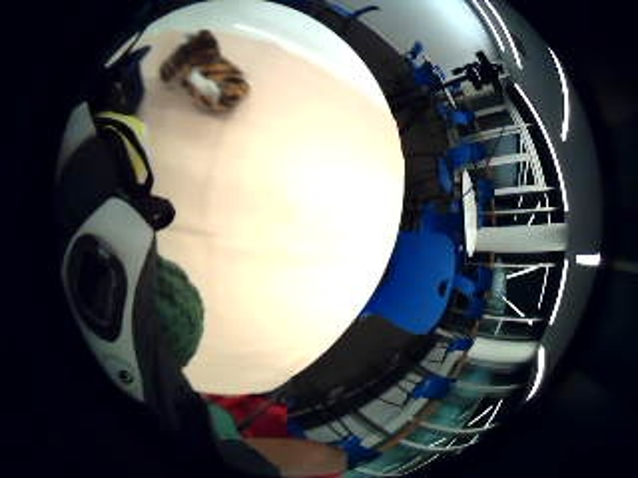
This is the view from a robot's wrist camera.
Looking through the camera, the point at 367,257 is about 0.345 meters away.
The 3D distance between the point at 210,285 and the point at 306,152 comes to 0.267 meters.
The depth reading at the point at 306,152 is 0.247 meters.
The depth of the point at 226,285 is 0.192 meters.
